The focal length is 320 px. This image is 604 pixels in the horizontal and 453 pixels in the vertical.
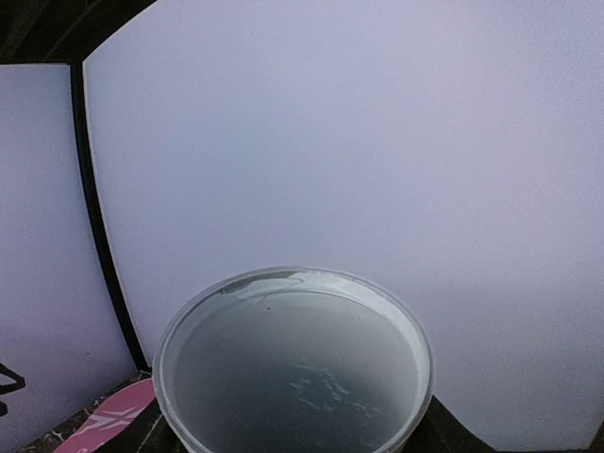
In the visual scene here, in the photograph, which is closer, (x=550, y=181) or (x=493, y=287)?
(x=550, y=181)

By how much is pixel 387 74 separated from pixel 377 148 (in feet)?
0.343

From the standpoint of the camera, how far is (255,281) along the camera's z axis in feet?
0.317

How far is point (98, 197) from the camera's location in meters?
0.792

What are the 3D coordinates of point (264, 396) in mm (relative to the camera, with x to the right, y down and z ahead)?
(-8, 49, 84)

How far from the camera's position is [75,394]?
68.6cm

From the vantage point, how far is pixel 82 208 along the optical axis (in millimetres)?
771

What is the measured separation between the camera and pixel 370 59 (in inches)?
15.53

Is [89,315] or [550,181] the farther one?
[89,315]

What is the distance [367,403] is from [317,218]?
1.369 feet

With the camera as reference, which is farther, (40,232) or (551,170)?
(40,232)

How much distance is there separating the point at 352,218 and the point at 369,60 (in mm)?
227

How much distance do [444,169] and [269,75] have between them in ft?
0.977

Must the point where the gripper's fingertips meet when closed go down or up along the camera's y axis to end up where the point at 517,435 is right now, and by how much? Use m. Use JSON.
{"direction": "down", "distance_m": 0.323}

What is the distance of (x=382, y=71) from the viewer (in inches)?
15.39

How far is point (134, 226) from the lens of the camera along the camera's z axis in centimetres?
73.1

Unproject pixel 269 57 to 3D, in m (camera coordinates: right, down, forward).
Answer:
(-0.038, -0.268, 0.462)

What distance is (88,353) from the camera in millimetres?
748

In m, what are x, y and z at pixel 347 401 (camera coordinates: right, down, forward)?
(0.016, 0.050, 0.083)

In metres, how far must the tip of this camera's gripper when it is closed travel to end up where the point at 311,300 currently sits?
0.030

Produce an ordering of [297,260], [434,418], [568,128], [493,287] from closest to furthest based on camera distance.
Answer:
[434,418] < [568,128] < [493,287] < [297,260]

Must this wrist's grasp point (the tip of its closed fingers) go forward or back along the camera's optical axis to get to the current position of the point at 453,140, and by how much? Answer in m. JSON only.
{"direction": "forward", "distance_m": 0.278}

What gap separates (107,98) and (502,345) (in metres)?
0.976

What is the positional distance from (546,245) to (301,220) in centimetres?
36.7

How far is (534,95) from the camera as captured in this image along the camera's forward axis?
30.3cm

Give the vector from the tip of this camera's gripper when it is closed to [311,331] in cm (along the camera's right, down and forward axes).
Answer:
(0.5, -2.0, 0.2)

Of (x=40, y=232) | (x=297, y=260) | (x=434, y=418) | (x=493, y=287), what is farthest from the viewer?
(x=40, y=232)
